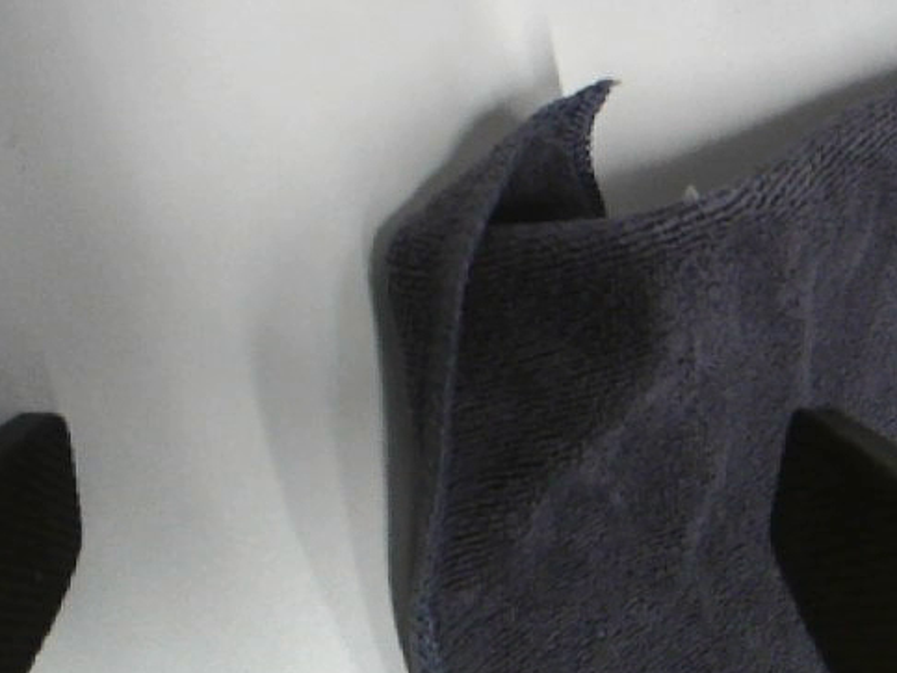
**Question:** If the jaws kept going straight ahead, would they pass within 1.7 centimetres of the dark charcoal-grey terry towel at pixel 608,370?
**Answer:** no

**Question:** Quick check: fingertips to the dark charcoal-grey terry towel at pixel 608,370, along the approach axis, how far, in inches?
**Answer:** 1.5

